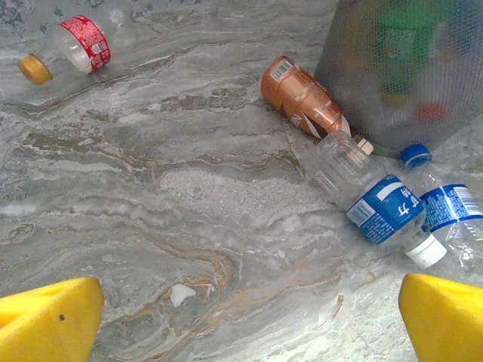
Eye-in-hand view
Splitting the image with a vertical line between the red-labelled bottle at (72,47) and the blue-capped blue-labelled bottle at (453,211), is the blue-capped blue-labelled bottle at (453,211) in the left or right part?
(1) left
(2) right
-> 2
Which word wrongly describes where the orange-brown bottle at (302,94) is relative to the red-labelled bottle at (72,47), right or left?
(1) right
(2) left
-> 2
Scanning the photo from top to bottom, do you reach the red-labelled bottle at (72,47) before the blue-capped blue-labelled bottle at (453,211)?
(1) yes
(2) no
-> 1
From the camera's view, to catch the white-capped blue-labelled bottle at (370,200) before it topples sideways into the blue-capped blue-labelled bottle at (453,211), put the support on its left or right side?
(1) right
(2) left
-> 1
To keep clear of the orange-brown bottle at (302,94), should the operator jog the gripper to the left or right, as seen in the camera image?
(1) left
(2) right
-> 1
